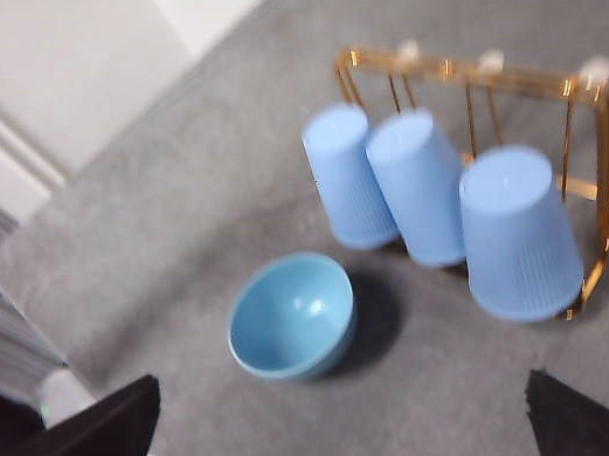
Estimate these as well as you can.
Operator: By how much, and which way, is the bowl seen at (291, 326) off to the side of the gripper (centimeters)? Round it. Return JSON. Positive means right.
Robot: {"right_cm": -5}
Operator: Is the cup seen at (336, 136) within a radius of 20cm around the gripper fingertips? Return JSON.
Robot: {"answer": false}
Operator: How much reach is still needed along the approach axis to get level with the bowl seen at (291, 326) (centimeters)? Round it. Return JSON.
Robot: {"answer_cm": 35}
